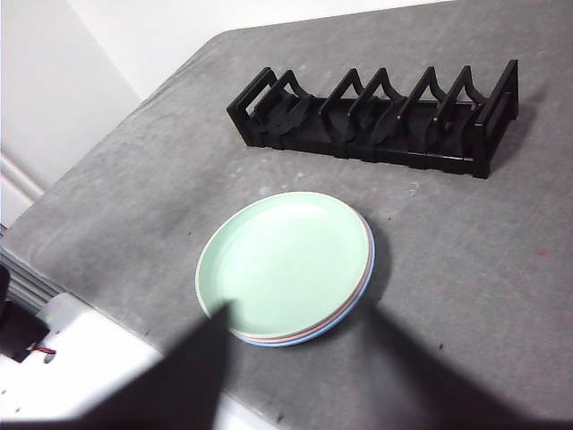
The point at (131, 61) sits 1555mm from the camera.
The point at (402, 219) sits 475mm from the camera.
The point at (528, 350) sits 336mm from the camera.
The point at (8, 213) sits 1439mm from the camera.
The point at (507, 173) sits 462mm from the camera.
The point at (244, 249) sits 513mm from the camera.
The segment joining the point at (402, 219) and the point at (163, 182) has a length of 453mm.
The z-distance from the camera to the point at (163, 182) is 736mm.
